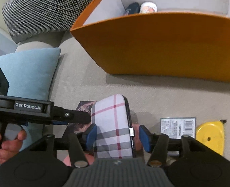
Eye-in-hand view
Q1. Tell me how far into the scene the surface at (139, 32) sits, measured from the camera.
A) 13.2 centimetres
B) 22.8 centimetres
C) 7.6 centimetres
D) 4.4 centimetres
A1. A) 13.2 centimetres

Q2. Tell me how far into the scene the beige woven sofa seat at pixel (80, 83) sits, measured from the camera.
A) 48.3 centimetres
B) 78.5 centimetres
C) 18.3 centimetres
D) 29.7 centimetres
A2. D) 29.7 centimetres

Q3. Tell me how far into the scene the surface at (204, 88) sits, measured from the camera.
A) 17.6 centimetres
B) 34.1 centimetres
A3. A) 17.6 centimetres

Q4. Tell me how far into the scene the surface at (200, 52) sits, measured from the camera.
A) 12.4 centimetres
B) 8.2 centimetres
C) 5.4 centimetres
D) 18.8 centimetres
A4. A) 12.4 centimetres

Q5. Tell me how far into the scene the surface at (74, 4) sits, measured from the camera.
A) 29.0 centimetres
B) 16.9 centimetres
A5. A) 29.0 centimetres

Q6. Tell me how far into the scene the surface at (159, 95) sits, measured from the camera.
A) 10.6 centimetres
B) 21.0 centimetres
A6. B) 21.0 centimetres

